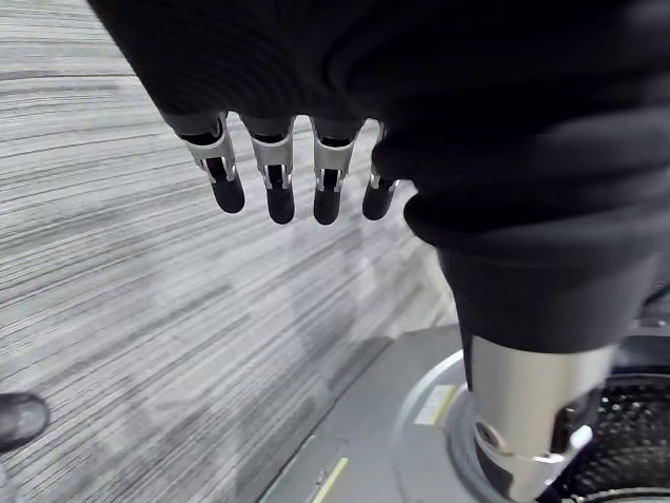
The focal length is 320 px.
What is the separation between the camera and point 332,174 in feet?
0.467

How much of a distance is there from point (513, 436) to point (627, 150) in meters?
0.078

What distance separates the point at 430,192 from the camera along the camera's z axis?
0.219ft

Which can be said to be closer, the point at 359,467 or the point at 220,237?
the point at 359,467

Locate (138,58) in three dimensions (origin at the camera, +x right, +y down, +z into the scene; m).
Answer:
(-0.043, -0.042, 0.071)

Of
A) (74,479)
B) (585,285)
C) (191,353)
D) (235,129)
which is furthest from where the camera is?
(235,129)

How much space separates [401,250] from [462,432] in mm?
606

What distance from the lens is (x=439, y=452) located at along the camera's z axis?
398 mm

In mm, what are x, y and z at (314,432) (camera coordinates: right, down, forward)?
(-40, 348, 597)

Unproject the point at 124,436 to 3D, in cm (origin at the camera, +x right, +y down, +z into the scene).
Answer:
(-29.5, 25.9, 44.1)

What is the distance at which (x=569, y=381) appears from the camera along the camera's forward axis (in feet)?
0.242

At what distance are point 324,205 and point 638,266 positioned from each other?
4.92 inches

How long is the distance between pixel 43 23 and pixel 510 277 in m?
0.838

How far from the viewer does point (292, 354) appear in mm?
635

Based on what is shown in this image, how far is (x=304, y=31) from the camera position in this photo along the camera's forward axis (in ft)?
0.188

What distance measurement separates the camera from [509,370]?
0.256 ft

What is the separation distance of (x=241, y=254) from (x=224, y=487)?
1.296 feet

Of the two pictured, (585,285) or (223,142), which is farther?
(223,142)

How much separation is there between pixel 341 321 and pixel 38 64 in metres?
0.723

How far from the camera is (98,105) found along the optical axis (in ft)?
1.880

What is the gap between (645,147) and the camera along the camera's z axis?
48 mm

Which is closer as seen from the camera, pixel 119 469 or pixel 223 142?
pixel 223 142

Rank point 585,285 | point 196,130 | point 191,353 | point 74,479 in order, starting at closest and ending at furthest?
point 585,285 < point 196,130 < point 74,479 < point 191,353
